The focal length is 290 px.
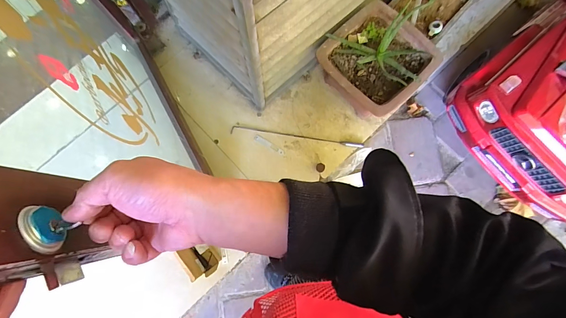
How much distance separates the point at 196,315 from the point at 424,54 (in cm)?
140.7

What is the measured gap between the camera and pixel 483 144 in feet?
3.650

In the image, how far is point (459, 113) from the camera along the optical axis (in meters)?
1.167

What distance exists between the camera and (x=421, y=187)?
1380mm

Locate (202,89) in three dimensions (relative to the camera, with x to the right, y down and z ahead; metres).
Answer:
(-0.356, -0.308, 1.290)

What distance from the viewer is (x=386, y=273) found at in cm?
20.9

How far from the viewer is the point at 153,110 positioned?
45.30 inches

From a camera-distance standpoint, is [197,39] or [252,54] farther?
[197,39]

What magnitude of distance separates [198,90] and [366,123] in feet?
2.438

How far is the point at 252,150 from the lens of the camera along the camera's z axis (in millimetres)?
1198

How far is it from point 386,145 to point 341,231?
4.141 ft

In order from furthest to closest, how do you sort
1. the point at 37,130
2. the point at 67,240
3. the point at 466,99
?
the point at 37,130
the point at 466,99
the point at 67,240

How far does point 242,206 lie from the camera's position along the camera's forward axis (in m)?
0.215

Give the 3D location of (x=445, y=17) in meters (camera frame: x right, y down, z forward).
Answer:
(0.673, -0.584, 1.204)

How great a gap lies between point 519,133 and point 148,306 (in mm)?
1507

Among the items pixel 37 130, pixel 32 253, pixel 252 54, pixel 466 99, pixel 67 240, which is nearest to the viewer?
pixel 32 253

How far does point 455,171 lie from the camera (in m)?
1.385

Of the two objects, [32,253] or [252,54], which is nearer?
[32,253]

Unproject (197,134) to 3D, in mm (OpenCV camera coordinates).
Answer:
(-357, -101, 1218)

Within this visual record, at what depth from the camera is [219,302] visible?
1255 millimetres

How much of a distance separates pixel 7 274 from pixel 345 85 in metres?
0.977

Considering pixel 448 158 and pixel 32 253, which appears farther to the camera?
pixel 448 158

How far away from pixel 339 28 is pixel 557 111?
0.747 meters
